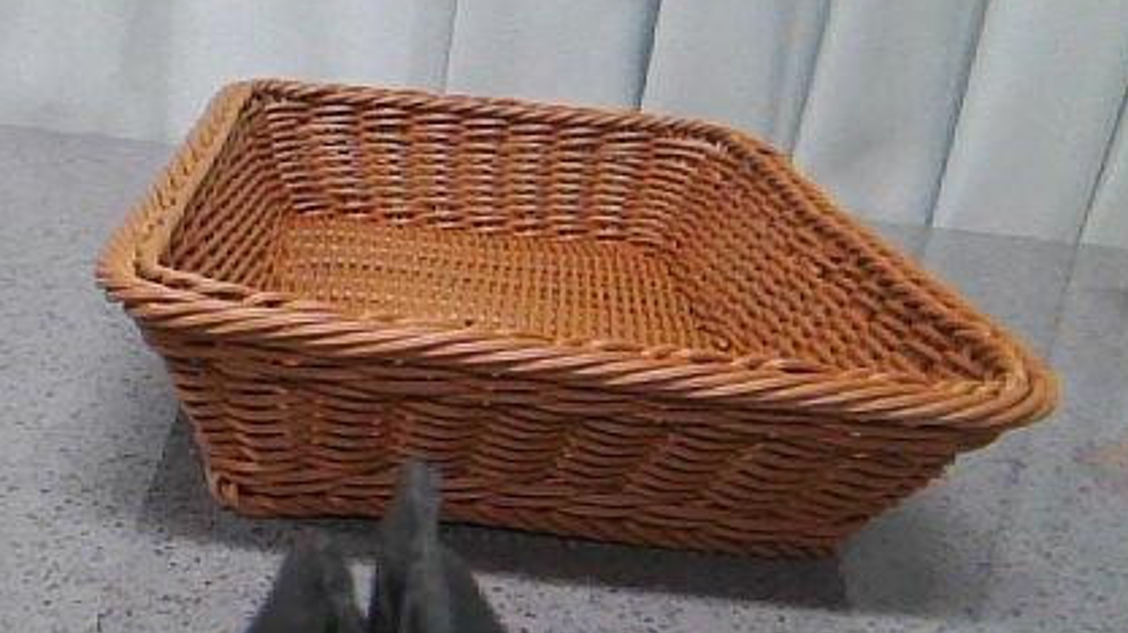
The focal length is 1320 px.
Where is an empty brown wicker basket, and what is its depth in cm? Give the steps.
Pixel: (574, 361)
Opposite edges: (97, 284), (1044, 359)
Apparent size = sqrt((1044 - 97)^2 + (359 - 284)^2) = 950 px
True size ≈ 24.0 cm
Depth = focal length * true size / apparent size = 1320 * 24.0 / 950 = 33.3 cm
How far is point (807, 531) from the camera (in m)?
0.36
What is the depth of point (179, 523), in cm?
34.6
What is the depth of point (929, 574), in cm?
37.0
